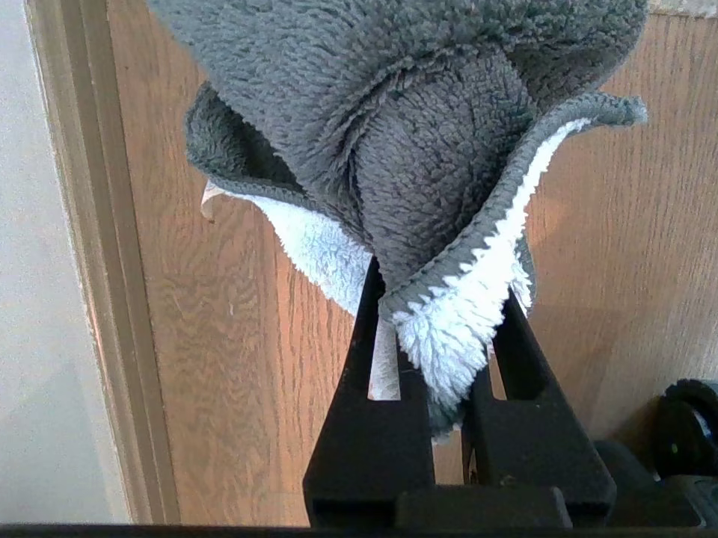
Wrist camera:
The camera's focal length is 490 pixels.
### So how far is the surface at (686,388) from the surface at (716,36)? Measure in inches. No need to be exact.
roughly 13 inches

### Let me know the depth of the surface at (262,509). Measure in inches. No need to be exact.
roughly 25 inches

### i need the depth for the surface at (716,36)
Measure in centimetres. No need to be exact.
roughly 39 centimetres

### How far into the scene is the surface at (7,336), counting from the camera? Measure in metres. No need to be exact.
roughly 0.36 metres

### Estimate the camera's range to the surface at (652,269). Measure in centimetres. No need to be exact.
roughly 47 centimetres

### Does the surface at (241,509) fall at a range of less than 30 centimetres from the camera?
no

